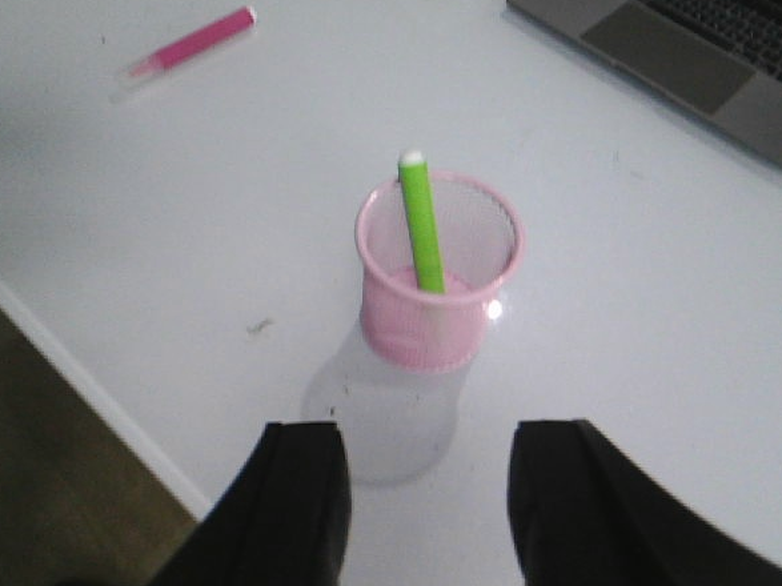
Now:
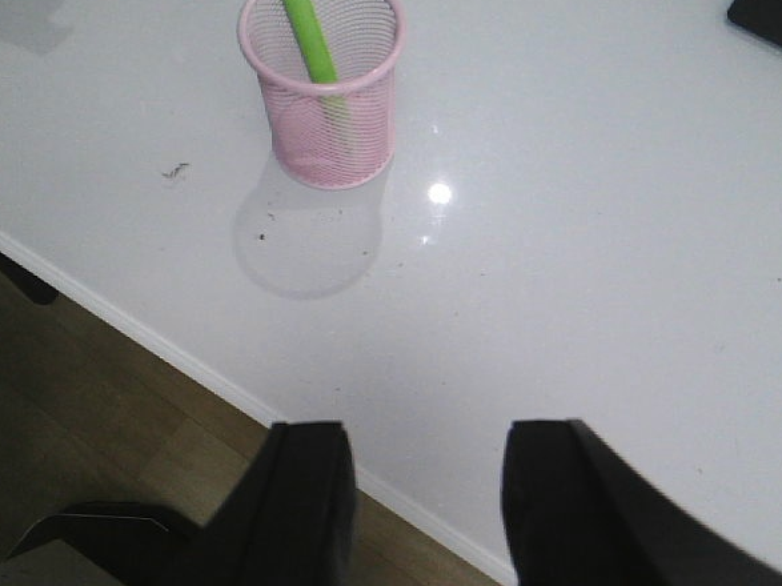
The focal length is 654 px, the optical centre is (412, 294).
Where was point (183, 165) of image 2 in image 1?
[268, 323]
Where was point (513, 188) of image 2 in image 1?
[598, 403]
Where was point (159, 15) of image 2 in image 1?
[274, 163]
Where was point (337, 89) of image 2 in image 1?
[442, 303]
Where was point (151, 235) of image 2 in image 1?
[223, 389]
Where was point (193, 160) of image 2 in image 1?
[279, 318]
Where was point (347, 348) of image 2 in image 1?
[399, 556]
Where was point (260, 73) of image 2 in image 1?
[368, 268]
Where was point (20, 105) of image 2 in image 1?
[125, 232]
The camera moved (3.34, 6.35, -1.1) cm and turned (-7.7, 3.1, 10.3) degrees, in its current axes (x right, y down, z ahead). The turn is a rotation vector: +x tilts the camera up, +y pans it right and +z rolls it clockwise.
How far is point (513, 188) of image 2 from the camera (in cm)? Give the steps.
Same point in image 1: (598, 403)
Lens distortion: small
Corrected for the turn = (598, 403) rotated by (7.7, -3.1, -10.3) degrees = (567, 283)
Disparity in y = 283 − 188 = 95 px
Pixels from centre = 283 − 294 = -11 px
Depth = (focal length × move down − pixels from centre × move ahead) ÷ disparity = (654 × 6.35 − (-11) × (-1.1)) ÷ 95 = (4152.9 − 12.1) ÷ 95 = 4140.8 ÷ 95 = 43.6 cm
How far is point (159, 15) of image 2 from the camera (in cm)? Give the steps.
Same point in image 1: (274, 163)
Lens distortion: small
Corrected for the turn = (274, 163) rotated by (7.7, -3.1, -10.3) degrees = (201, 98)
Disparity in y = 98 − 15 = 83 px
Pixels from centre = 98 − 294 = -196 px
Depth = (focal length × move down − pixels from centre × move ahead) ÷ disparity = (654 × 6.35 − (-196) × (-1.1)) ÷ 83 = (4152.9 − 215.6) ÷ 83 = 3937.3 ÷ 83 = 47.4 cm
